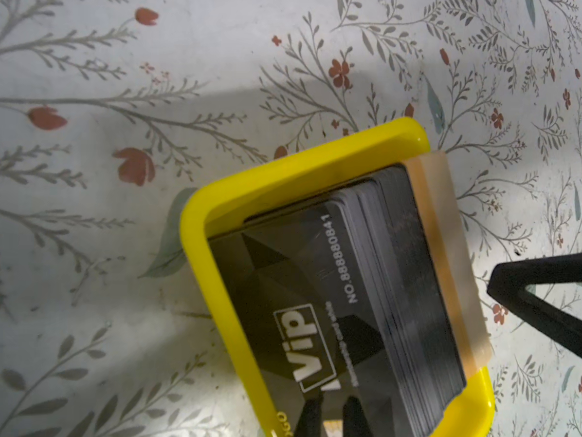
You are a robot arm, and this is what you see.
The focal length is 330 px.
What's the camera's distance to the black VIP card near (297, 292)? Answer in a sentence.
Its depth is about 107 millimeters.

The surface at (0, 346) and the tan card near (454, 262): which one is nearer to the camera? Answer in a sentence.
The closer one is the surface at (0, 346).

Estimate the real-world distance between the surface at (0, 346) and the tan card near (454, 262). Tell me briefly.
Approximately 142 millimeters.

